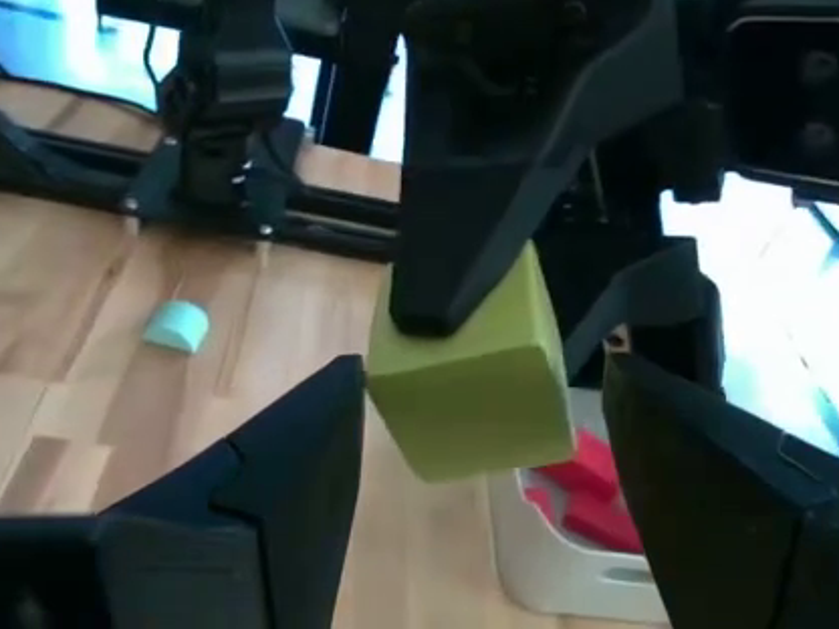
Q: If the robot was trying to centre the red block at (585, 476), did its aim overshoot to the left?
A: Yes.
Q: Reading the camera's view from left to right, is the gripper reached before the red block at (585, 476)?
A: Yes.
